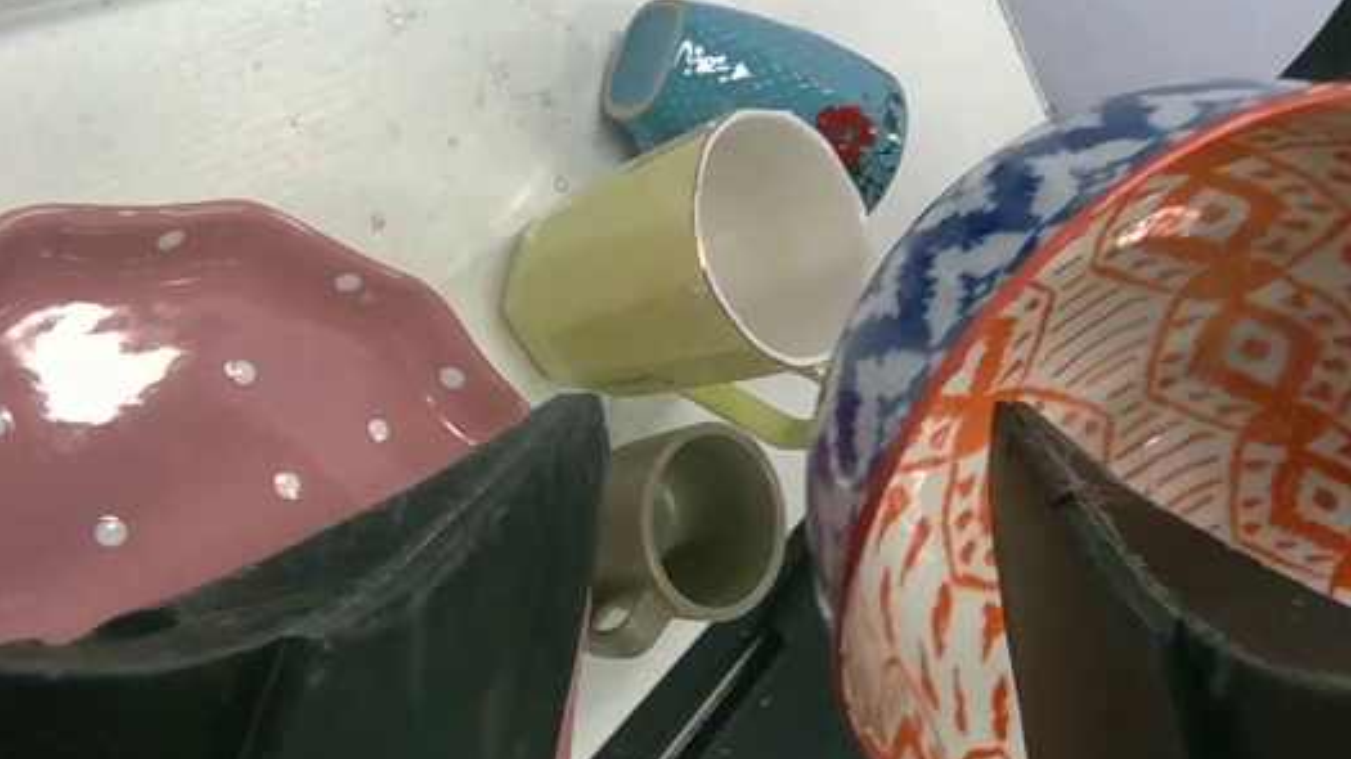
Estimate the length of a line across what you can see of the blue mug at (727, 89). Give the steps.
Physical span: about 11.9 cm
Opposite edges: (613, 60), (905, 134)
Apparent span = sqrt((905 - 613)^2 + (134 - 60)^2) = 301 px
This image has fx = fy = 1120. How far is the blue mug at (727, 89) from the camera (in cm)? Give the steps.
Depth = focal length * physical span / apparent span = 1120 * 11.9 / 301 = 44.3 cm
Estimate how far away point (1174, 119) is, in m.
0.138
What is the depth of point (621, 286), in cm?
34.0
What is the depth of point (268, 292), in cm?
28.6
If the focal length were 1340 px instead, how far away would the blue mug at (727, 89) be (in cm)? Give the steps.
Depth = focal length * physical span / apparent span = 1340 * 11.9 / 301 = 53.0 cm
